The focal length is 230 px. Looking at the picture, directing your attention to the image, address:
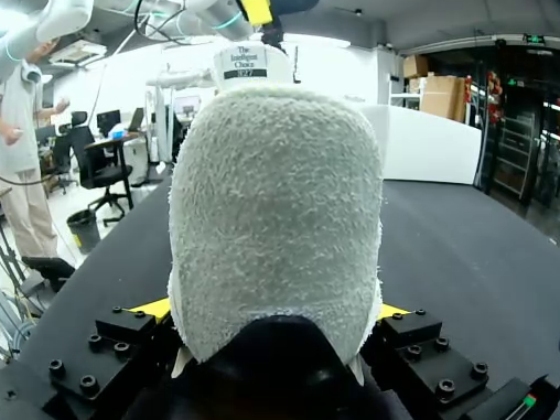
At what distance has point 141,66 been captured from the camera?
11.536 feet

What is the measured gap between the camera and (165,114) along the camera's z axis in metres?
1.96

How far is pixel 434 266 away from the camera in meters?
0.17

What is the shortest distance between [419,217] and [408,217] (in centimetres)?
1.9

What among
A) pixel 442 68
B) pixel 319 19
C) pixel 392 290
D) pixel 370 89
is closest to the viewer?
pixel 392 290

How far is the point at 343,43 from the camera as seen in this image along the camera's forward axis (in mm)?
3803

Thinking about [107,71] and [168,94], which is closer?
[168,94]

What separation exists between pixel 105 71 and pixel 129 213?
551.8 centimetres

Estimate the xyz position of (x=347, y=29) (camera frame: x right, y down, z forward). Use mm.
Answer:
(1439, -3745, 3614)

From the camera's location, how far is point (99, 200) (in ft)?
6.13

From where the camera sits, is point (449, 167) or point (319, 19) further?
point (319, 19)

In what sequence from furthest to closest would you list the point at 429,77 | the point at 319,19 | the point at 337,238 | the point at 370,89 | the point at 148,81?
the point at 370,89
the point at 319,19
the point at 429,77
the point at 148,81
the point at 337,238

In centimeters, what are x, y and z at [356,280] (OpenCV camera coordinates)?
(2.2, 2.0, 6.1)

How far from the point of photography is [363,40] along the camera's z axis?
374.2 cm

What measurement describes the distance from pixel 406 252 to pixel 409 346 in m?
0.15

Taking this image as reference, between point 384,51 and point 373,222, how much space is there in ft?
18.32

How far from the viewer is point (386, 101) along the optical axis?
4.30m

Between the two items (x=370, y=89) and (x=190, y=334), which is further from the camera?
(x=370, y=89)

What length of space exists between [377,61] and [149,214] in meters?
5.36

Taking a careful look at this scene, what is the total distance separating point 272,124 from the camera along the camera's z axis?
0.05m

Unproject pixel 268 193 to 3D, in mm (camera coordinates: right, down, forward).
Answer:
(-3, -4, 55)

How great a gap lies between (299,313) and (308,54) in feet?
16.43

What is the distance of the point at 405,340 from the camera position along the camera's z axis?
63 millimetres
